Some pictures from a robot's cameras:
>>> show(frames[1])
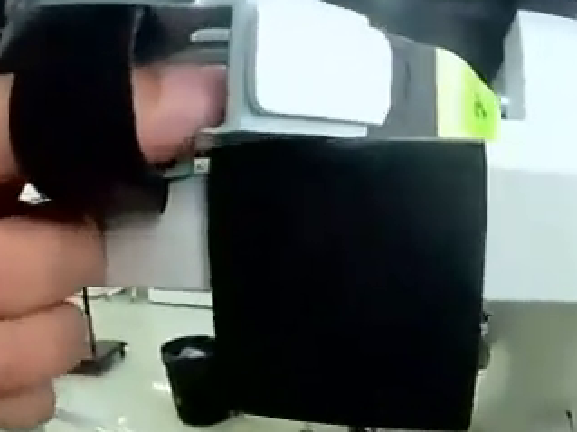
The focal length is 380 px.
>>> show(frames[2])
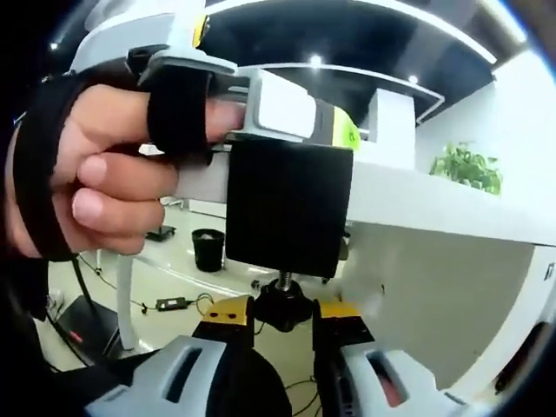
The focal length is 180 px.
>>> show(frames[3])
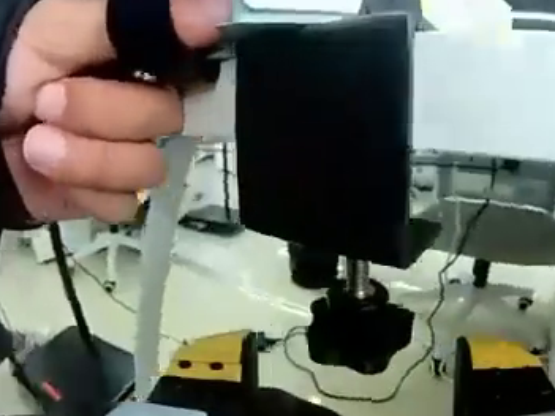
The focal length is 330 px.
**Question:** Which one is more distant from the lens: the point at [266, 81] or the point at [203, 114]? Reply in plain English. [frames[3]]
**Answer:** I think the point at [203, 114].

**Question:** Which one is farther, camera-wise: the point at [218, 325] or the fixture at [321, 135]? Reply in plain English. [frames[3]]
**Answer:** Looks like the point at [218, 325].

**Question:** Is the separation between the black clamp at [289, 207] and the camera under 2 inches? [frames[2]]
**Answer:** No.

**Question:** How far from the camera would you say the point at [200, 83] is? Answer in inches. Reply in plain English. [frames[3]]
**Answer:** The depth is 4.0 inches.

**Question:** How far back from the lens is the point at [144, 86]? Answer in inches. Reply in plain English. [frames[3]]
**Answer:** Roughly 3.8 inches.

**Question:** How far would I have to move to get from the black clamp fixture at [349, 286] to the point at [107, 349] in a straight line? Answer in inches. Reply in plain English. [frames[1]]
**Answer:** The distance is about 88.9 inches.

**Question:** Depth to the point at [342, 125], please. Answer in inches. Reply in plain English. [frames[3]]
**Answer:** It's about 2.7 inches away.

